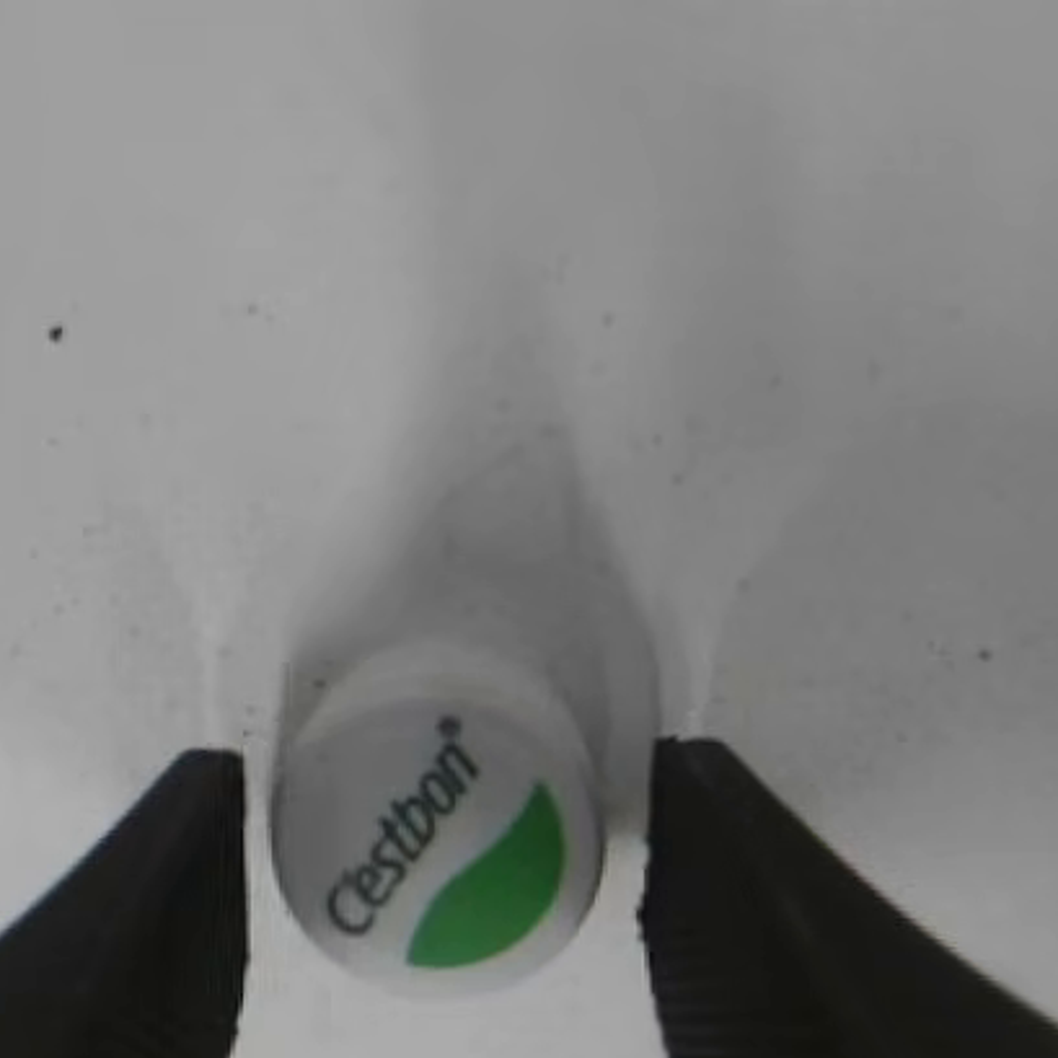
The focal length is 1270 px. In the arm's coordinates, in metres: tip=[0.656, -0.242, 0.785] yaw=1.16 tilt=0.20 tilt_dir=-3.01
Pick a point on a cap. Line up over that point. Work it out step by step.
Cap: at (438, 839)
Going straight down, the gripper lands at: (449, 839)
Error right in the image ~ 0.000 m
Error up in the image ~ 0.004 m
Image right, in the arm's axes = (cos(yaw), sin(yaw)) = (cos(1.16), sin(1.16)) = (0.399, 0.917)
Image up, in the arm's axes = (-sin(yaw), cos(yaw)) = (-0.917, 0.399)
Move = error right * image right + error up * image up = 0.000 * (0.399, 0.917) + 0.004 * (-0.917, 0.399) = (-0.004, 0.002) m
New position = tip + move = (0.656, -0.242) + (-0.004, 0.002) = (0.652, -0.240) m
Distance to move = sqrt((-0.004)**2 + 0.002**2) = 0.004 m
Lined up to begin with (within 0.02 m)? 0.004 < 0.02, so yes
